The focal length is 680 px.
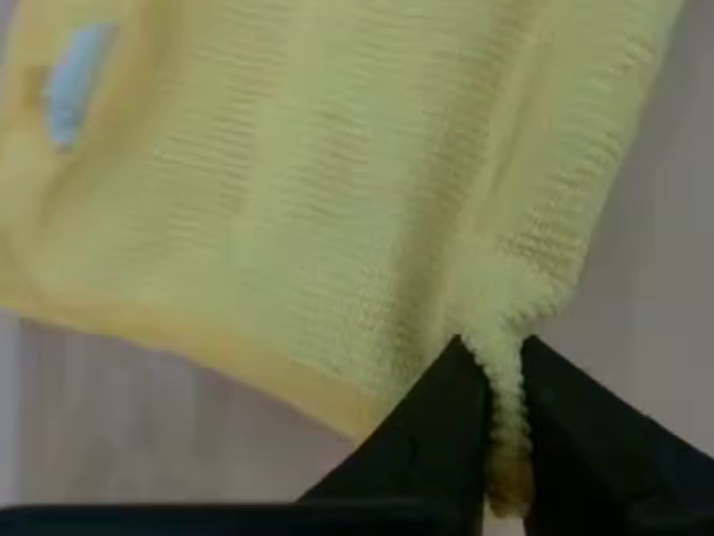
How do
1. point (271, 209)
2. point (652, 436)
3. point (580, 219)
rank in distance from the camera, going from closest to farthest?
1. point (652, 436)
2. point (580, 219)
3. point (271, 209)

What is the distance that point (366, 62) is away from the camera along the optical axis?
0.132 metres

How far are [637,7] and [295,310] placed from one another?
8.2cm

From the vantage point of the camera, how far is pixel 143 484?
0.156 metres

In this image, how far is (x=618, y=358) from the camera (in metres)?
0.142

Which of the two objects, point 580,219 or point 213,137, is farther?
point 213,137

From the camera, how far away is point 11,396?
158 millimetres

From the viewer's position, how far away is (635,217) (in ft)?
0.459

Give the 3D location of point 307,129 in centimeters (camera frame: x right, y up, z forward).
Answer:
(-0.9, 2.7, 13.5)

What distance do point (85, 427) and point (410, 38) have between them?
0.109 metres

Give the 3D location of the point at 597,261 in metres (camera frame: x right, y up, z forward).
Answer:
(0.052, 0.001, 0.141)

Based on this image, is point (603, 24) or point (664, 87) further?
point (664, 87)

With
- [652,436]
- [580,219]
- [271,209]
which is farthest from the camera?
[271,209]

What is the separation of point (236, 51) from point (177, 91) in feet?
0.048

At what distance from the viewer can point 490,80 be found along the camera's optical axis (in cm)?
12.5

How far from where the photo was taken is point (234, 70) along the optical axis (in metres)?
0.140

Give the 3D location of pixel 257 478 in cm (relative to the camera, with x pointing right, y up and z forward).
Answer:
(-2.1, -4.6, 15.4)

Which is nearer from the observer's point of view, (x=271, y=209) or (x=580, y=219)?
(x=580, y=219)

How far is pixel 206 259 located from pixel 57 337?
1.71 inches

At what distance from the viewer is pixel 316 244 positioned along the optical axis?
0.429ft

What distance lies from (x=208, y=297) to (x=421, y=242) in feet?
0.143

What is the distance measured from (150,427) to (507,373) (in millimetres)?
94

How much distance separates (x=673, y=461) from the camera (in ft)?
0.205
